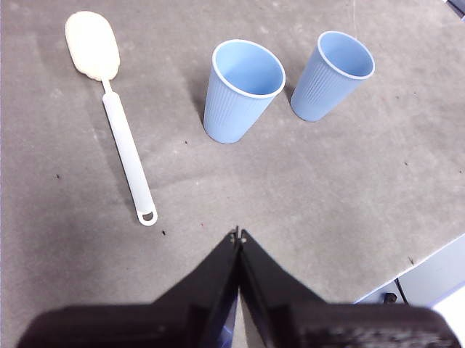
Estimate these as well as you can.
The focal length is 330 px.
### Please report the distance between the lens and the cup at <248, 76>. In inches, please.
15.9 in

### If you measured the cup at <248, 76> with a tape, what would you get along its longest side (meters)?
0.117 m

